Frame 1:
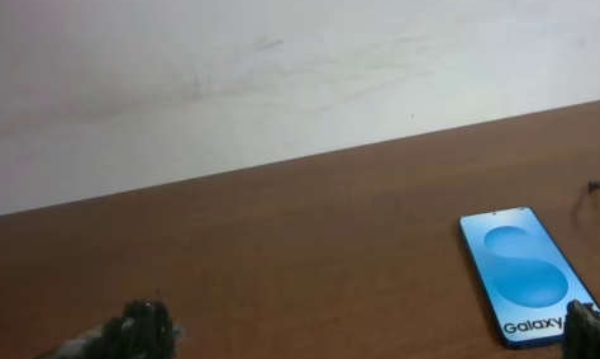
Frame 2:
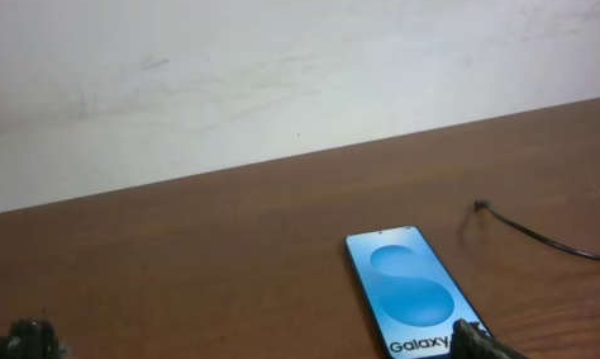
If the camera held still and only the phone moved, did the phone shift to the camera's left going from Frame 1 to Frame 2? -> yes
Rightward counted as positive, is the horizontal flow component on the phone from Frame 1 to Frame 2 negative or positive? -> negative
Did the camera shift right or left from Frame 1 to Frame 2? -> right
